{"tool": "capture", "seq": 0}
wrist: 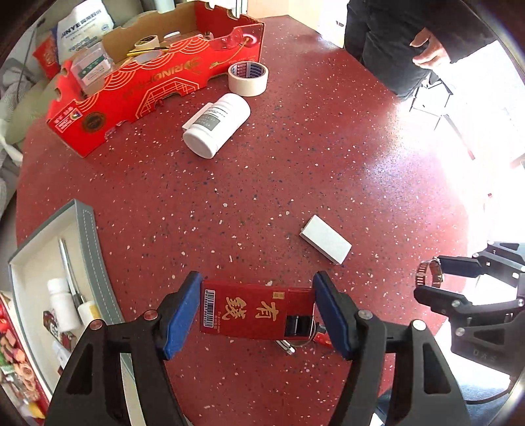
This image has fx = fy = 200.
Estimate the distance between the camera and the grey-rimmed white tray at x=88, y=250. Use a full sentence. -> The scene depth at the grey-rimmed white tray at x=88, y=250 is 151 mm.
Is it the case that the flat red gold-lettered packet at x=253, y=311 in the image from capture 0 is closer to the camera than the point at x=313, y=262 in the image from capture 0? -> Yes
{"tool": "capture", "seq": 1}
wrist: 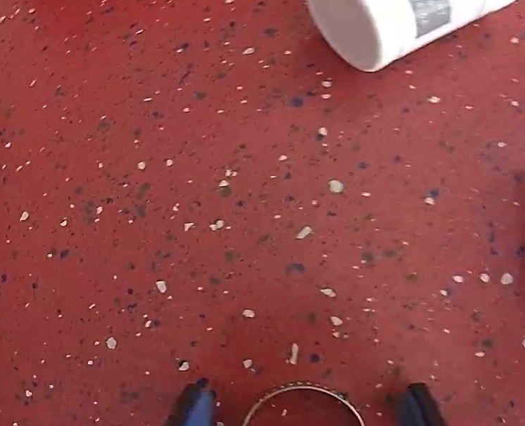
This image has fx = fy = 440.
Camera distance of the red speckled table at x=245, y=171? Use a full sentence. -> The red speckled table at x=245, y=171 has a depth from the camera of 130 mm.
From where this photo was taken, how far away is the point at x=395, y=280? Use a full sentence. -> Relative to the camera, the point at x=395, y=280 sits at a depth of 117 mm.
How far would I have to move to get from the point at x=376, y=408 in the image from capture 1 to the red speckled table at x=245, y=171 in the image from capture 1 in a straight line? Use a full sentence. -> The vector from the point at x=376, y=408 in the image from capture 1 to the red speckled table at x=245, y=171 in the image from capture 1 has a length of 78 mm.
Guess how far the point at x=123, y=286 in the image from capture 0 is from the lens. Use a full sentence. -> The point at x=123, y=286 in the image from capture 0 has a depth from the camera of 173 mm.
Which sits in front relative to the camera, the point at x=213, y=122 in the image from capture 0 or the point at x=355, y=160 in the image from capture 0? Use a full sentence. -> Looking at the point at x=213, y=122 in the image from capture 0 and the point at x=355, y=160 in the image from capture 0, what sits nearer the lens is the point at x=213, y=122 in the image from capture 0.
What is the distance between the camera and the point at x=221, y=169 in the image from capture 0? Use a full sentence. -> The point at x=221, y=169 in the image from capture 0 sits 213 mm from the camera.
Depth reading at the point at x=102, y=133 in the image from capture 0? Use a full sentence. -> The point at x=102, y=133 in the image from capture 0 lies at roughly 193 mm from the camera.
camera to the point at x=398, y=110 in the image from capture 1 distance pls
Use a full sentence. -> The distance between the lens and the point at x=398, y=110 in the image from capture 1 is 130 mm.
